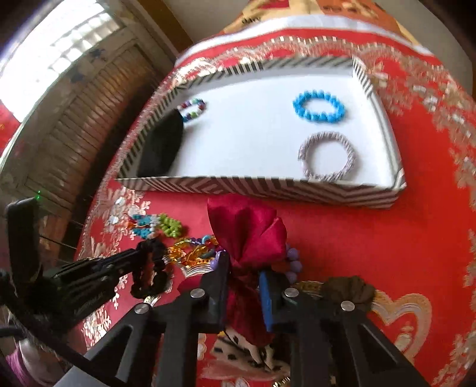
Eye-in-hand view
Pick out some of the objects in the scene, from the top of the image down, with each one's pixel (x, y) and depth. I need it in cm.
- multicolored beaded bracelet: [201, 105]; 26.4 cm
- blue beaded bracelet: [301, 112]; 17.9 cm
- black fabric pouch: [162, 145]; 21.7 cm
- striped white box: [348, 193]; 11.1 cm
- multicolored beaded bracelet: [148, 226]; 20.4 cm
- multicolored beaded bracelet: [191, 252]; 16.4 cm
- brown scrunchie: [337, 290]; 9.8 cm

